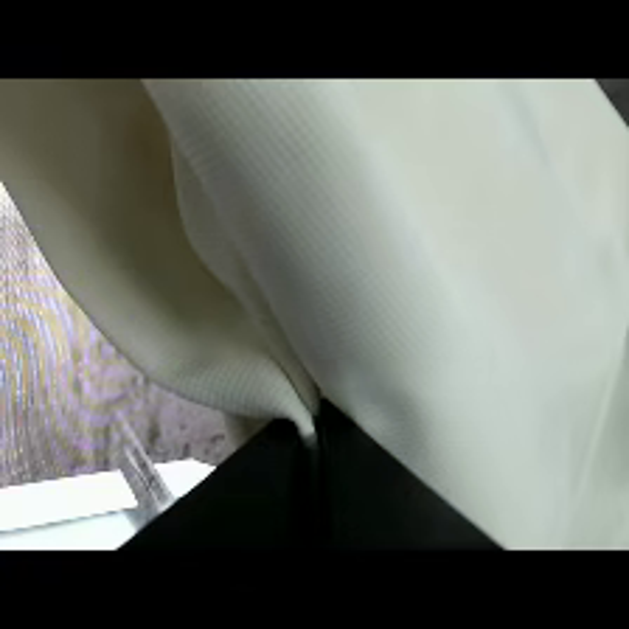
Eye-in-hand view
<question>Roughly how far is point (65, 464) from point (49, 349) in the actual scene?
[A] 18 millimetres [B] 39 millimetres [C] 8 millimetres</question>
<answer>B</answer>
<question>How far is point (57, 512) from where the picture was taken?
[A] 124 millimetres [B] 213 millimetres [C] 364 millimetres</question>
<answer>B</answer>
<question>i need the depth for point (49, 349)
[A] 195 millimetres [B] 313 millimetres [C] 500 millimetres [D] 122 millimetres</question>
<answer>A</answer>
